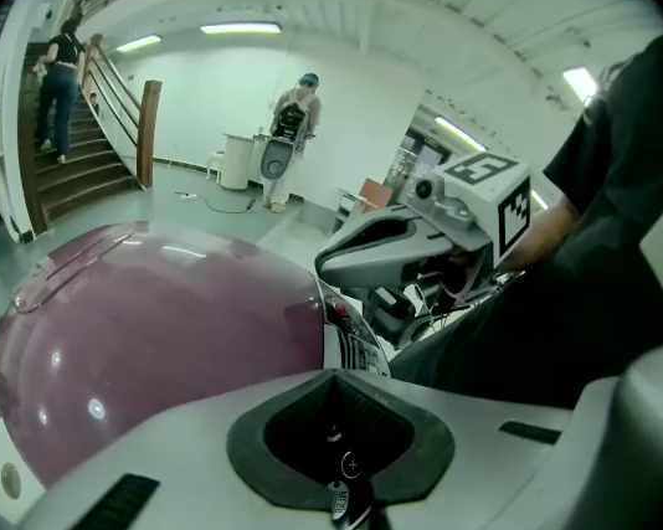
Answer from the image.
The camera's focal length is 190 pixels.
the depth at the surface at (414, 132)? 3.986 m
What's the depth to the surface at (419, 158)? 4.628 m
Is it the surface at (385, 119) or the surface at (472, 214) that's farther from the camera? The surface at (385, 119)
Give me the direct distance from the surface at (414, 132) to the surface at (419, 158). 0.821 m
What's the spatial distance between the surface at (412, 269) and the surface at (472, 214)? 0.069 m
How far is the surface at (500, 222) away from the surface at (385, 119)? 3.051 m
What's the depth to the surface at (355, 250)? 0.150 m
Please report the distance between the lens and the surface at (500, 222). 0.113 m
